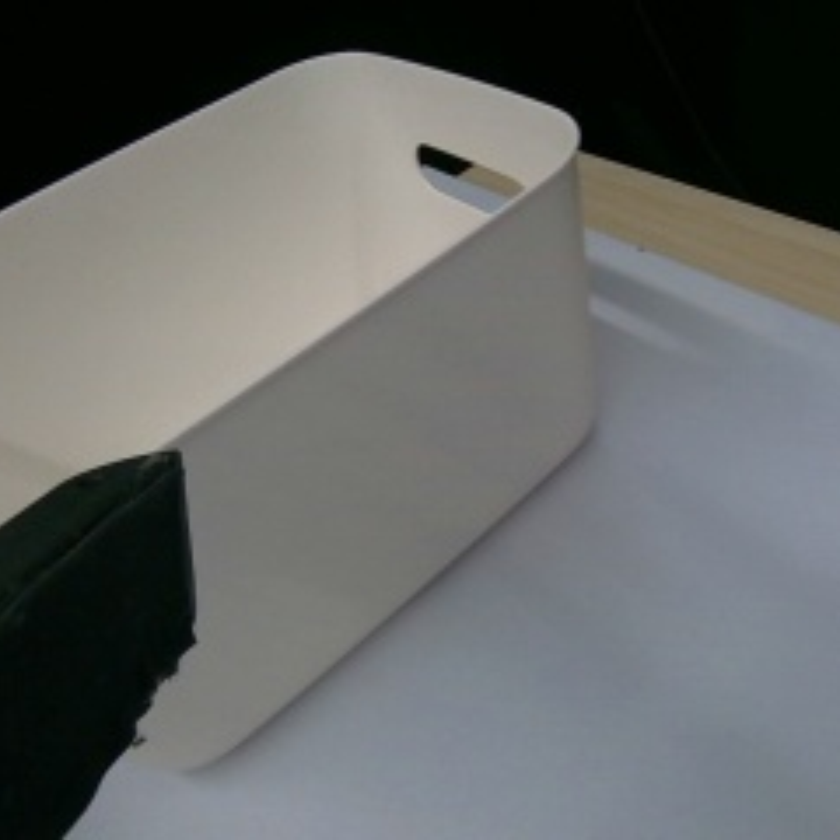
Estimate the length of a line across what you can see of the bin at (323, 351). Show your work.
Real span ≈ 22.8 cm
Edge pixels: (96, 166), (346, 652)
Span in the image = √((346 - 96)² + (652 - 166)²) = 547 px
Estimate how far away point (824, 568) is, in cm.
29.2
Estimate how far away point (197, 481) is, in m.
0.20
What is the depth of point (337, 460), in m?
0.24
